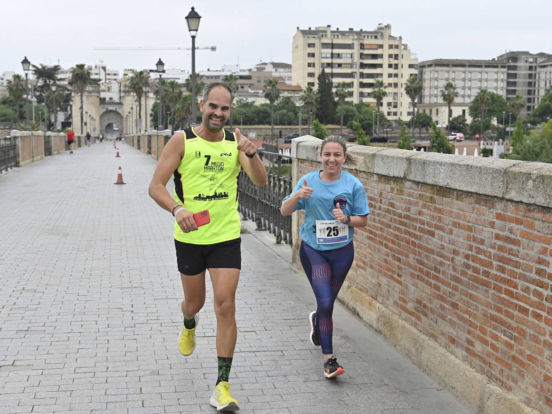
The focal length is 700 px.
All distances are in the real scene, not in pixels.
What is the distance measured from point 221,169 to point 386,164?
2.06 metres

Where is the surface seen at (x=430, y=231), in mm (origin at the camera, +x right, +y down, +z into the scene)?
(1172, 189, 5321)

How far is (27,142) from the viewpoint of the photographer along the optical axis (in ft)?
112

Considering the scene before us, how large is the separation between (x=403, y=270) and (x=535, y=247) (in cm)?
194

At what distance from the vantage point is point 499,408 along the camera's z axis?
4199mm

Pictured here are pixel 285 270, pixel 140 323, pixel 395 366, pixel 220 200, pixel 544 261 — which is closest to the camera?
pixel 544 261

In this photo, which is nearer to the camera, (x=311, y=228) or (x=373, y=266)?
(x=311, y=228)

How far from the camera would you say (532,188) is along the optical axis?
389cm

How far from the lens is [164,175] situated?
4.56 metres

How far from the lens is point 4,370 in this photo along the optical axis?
16.7ft

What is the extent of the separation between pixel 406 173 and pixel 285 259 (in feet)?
13.9

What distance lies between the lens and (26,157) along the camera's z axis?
33.5 meters

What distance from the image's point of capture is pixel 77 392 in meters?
4.68

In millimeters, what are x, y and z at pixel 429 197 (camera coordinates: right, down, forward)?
(1170, -73, 5340)

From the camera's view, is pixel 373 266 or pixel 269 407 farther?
pixel 373 266

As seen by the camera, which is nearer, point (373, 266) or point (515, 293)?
point (515, 293)

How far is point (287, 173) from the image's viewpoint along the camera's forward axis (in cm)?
1042

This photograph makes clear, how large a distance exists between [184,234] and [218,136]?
690 millimetres

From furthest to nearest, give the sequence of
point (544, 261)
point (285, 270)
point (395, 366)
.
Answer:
1. point (285, 270)
2. point (395, 366)
3. point (544, 261)

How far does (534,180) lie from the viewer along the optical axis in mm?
3859

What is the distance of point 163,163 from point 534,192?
2272 millimetres

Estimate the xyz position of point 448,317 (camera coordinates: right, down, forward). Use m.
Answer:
(1.22, 0.78, 4.97)

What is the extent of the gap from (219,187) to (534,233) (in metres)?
1.95
